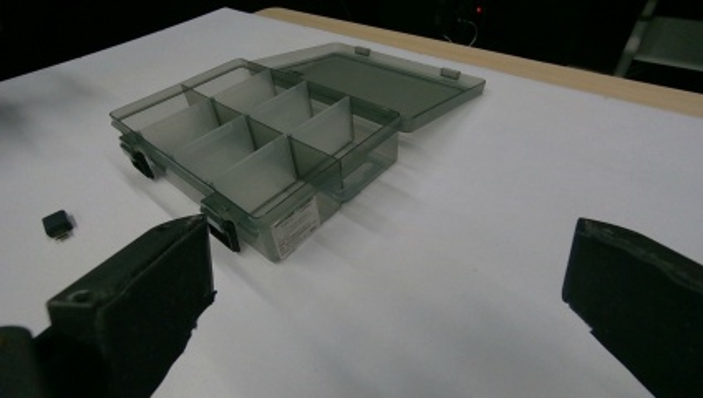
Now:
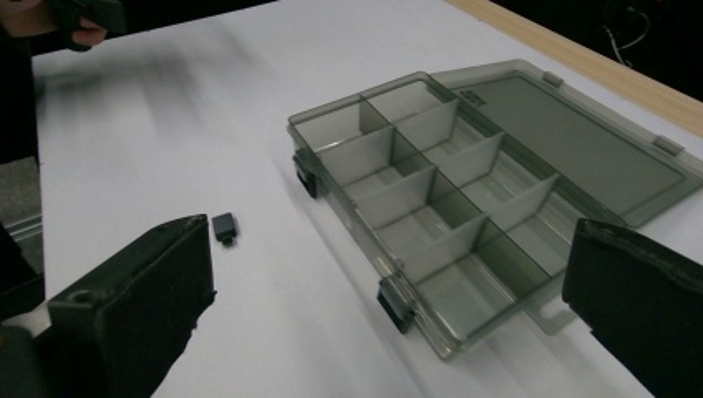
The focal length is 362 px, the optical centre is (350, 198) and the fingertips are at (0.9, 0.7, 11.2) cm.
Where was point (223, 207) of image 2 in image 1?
[58, 208]
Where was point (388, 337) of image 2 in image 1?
[224, 259]
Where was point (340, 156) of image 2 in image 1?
[161, 129]
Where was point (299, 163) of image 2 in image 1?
[126, 148]
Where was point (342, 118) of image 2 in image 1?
[170, 107]
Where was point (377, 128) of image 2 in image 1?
[196, 103]
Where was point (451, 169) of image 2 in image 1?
[264, 116]
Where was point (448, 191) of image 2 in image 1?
[264, 133]
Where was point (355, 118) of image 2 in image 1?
[185, 107]
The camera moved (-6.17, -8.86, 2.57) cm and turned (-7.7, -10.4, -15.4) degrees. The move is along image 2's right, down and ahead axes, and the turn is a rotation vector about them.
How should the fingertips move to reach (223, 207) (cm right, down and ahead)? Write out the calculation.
In image 1: (58, 208)
Lens distortion: small
Corrected for the turn = (58, 208) rotated by (7.7, 10.4, 15.4) degrees = (162, 99)
Parallax in y = 99 − 207 = -108 px
Pixels from centre = 99 − 198 = -99 px
Depth = (focal length × move down − pixels from centre × move ahead) ÷ parallax = (362 × (-8.86) − (-99) × 2.57) ÷ (-108) = (-3207.32 − (-254.43)) ÷ (-108) = -2952.89 ÷ (-108) = 27.3 cm
Right of the camera = (x − centre x) × depth ÷ focal length = (223 − 350) × 27.3 ÷ 362 = -9.6 cm
Down from the camera = (y − centre y) × depth ÷ focal length = (207 − 198) × 27.3 ÷ 362 = 0.7 cm
Offset = (right, down, depth) − fingertips = (-9.6, 0.7, 27.3) − (0.9, 0.7, 11.2) = (-10.5, 0.0, 16.1) cm
Between the fingers? no
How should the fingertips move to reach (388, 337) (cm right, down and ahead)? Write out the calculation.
In image 1: (224, 259)
Lens distortion: small
Corrected for the turn = (224, 259) rotated by (7.7, 10.4, 15.4) degrees = (290, 183)
Parallax in y = 183 − 337 = -154 px
Pixels from centre = 183 − 198 = -15 px
Depth = (focal length × move down − pixels from centre × move ahead) ÷ parallax = (362 × (-8.86) − (-15) × 2.57) ÷ (-154) = (-3207.32 − (-38.55)) ÷ (-154) = -3168.77 ÷ (-154) = 20.6 cm
Right of the camera = (x − centre x) × depth ÷ focal length = (388 − 350) × 20.6 ÷ 362 = 2.2 cm
Down from the camera = (y − centre y) × depth ÷ focal length = (337 − 198) × 20.6 ÷ 362 = 7.9 cm
Offset = (right, down, depth) − fingertips = (2.2, 7.9, 20.6) − (0.9, 0.7, 11.2) = (1.3, 7.2, 9.4) cm
Between the fingers? no
